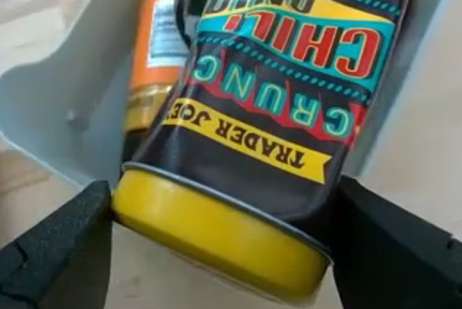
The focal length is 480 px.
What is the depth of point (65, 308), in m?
0.073
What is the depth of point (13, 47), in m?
0.293
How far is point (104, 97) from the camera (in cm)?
25.5
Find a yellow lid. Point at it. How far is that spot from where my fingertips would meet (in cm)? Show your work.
Where the fingertips would meet: at (214, 199), depth ≈ 11.0 cm
Yellow lid: at (214, 232), depth ≈ 8.9 cm
Forward = object depth − fingertip depth = 8.9 − 11.0 = -2.1 cm
Right of the fingertips ≈ -0.2 cm
Down from the fingertips ≈ 0.3 cm
Total distance = √(forward² + right² + down²) = √((-2.1)² + (-0.2)² + 0.3²) = 2.1 cm
